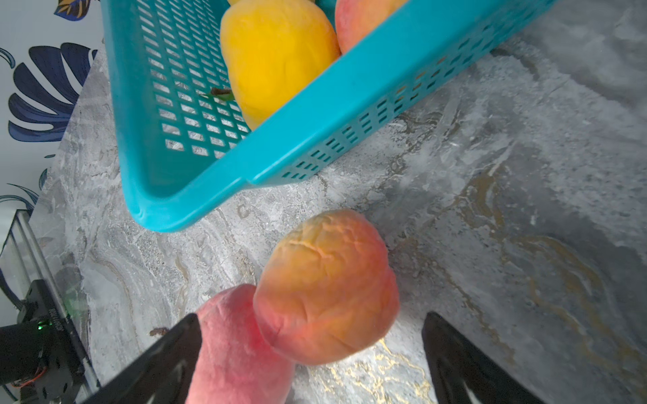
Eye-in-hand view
Input: Say whether the spot at (x=487, y=256) is located less than 80 millimeters from the camera that shot this.
(A) Yes
(B) No
Output: B
Input: Say whether the spot at (x=528, y=305) is located less than 200 millimeters from the camera that shot this.
(A) Yes
(B) No
Output: A
Input: Say whether the spot at (x=211, y=369) is located less than 190 millimeters from the camera that shot this.
(A) No
(B) Yes
Output: B
Input: Say whether the spot at (x=478, y=252) is located less than 58 millimeters from the camera that shot this.
(A) No
(B) Yes
Output: A
Input: Say whether the spot at (x=189, y=207) is located less than 40 millimeters from the camera that shot this.
(A) Yes
(B) No
Output: B
Input: Say whether the spot at (x=213, y=104) is located less than 94 millimeters from the camera that shot this.
(A) No
(B) Yes
Output: A
Input: Is the gap between the camera and the spot at (x=459, y=149) smaller than 340 millimeters?
(A) No
(B) Yes
Output: B
